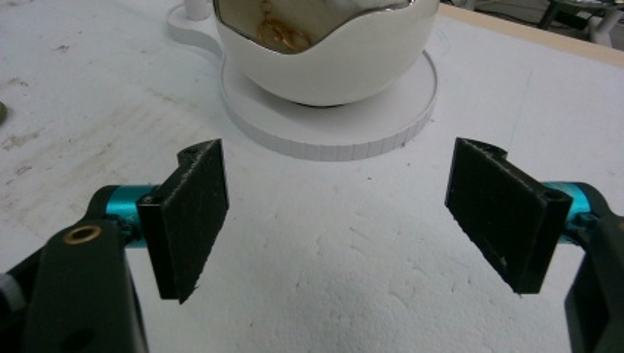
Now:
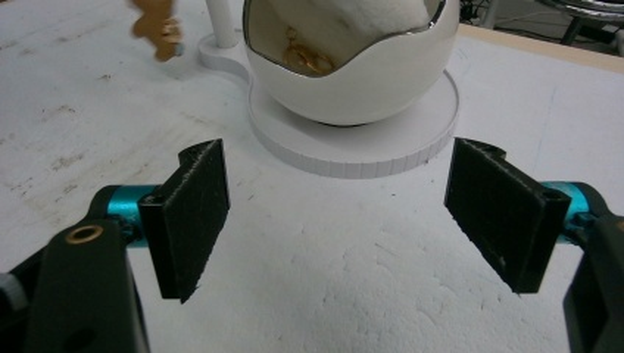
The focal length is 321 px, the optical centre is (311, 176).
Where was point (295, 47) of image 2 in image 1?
[270, 22]
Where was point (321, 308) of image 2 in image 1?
[294, 293]
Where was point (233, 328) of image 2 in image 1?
[202, 316]
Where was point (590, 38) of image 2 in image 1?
[565, 24]
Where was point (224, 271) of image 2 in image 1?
hidden
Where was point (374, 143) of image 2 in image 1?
[351, 125]
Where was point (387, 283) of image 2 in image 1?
[361, 267]
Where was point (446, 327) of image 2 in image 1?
[417, 310]
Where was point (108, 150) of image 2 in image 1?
[67, 129]
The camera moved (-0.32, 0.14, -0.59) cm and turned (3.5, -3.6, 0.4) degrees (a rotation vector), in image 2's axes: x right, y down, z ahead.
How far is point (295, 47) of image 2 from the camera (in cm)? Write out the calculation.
In image 1: (270, 22)
Lens distortion: small
With the camera's turn undone = (270, 22) rotated by (-3.5, 3.6, -0.4) degrees = (290, 47)
Parallax in x = 290 - 295 = -5 px, too small to triangulate
Estimated depth ~ 25.8 cm
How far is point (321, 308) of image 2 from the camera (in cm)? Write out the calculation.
In image 1: (294, 293)
Lens distortion: small
With the camera's turn undone = (294, 293) rotated by (-3.5, 3.6, -0.4) degrees = (315, 316)
Parallax in y = 316 - 308 = 8 px, too small to triangulate
Estimated depth ~ 15.9 cm
